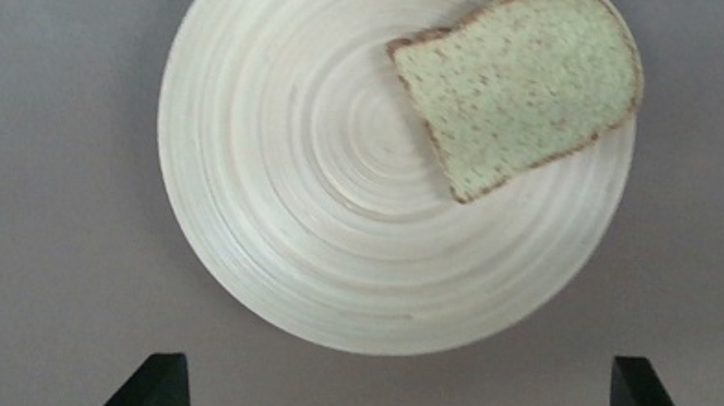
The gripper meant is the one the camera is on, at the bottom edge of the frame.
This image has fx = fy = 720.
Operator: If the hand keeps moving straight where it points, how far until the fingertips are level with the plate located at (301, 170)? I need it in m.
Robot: 0.306 meters along the approach axis.
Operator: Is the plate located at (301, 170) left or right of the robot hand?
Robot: Left!
